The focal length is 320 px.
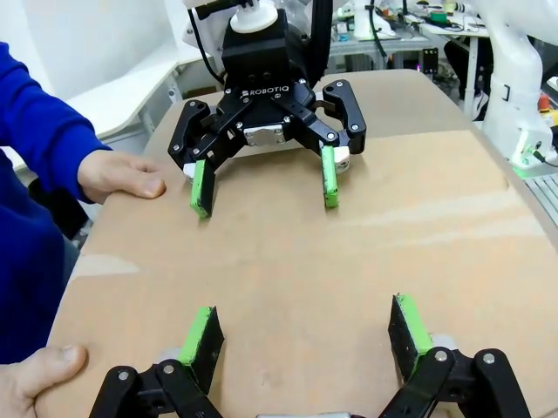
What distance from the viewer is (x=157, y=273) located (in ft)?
0.645

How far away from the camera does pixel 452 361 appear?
0.276 ft

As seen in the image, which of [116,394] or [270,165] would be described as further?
[270,165]

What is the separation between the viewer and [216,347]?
0.136 meters

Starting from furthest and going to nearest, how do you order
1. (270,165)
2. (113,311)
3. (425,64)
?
(425,64) > (270,165) > (113,311)

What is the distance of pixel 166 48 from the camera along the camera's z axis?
71.12 inches

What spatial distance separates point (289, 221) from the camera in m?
0.212

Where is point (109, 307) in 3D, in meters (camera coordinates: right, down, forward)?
(-0.111, 0.062, 0.180)

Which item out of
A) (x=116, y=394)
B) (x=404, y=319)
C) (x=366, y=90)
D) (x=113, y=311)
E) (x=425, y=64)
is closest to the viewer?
(x=116, y=394)

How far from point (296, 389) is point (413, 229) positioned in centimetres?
11.5

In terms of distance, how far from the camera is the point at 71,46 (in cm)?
137.0

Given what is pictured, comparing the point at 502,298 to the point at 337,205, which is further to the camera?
the point at 337,205

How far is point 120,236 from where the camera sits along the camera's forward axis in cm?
23.0

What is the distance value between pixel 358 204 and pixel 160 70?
3.643ft

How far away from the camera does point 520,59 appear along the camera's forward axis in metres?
0.415

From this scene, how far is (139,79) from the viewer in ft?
3.356

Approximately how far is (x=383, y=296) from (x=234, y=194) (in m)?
0.140

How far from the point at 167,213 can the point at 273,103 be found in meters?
0.120

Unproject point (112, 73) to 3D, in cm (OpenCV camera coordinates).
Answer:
(-112.9, -95.3, 179.8)

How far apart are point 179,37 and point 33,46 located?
0.856m

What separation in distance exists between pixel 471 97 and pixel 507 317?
6.190ft

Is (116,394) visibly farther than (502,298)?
No

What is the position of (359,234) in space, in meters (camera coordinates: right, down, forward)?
(0.049, 0.013, 0.188)
